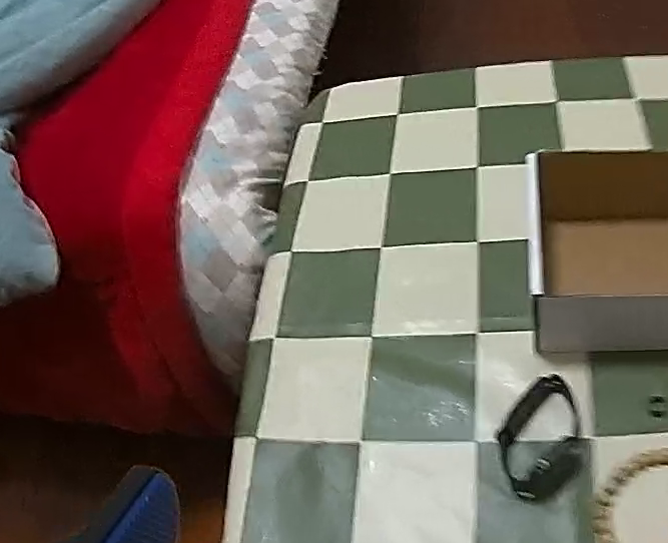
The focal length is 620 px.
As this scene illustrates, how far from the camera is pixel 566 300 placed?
1.053 ft

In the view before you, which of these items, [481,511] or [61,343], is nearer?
[481,511]

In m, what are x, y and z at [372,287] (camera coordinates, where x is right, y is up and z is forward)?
(0.027, -0.011, 0.442)

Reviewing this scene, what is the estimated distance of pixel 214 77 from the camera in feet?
1.998

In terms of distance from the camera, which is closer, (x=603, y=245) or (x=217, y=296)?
(x=603, y=245)

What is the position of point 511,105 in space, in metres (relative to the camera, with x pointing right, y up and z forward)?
(0.153, 0.148, 0.512)

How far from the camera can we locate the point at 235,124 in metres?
0.579

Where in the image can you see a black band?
[539,434]

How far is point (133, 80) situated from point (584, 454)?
0.566 metres

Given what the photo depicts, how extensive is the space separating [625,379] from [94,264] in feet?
1.444

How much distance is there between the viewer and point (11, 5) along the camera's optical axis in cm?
65.7

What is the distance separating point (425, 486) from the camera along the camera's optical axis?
0.347 m

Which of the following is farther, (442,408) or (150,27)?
(150,27)

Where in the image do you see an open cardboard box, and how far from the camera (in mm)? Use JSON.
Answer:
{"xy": [667, 253], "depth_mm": 384}

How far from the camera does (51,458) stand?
0.950 metres

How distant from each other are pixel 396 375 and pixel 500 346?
0.231 ft

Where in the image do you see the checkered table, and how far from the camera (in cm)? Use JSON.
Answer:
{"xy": [382, 424], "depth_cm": 37.9}

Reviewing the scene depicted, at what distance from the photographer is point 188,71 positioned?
610 mm

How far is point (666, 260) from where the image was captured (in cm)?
38.1

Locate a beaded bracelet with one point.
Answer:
[639, 519]

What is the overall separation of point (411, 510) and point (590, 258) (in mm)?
210
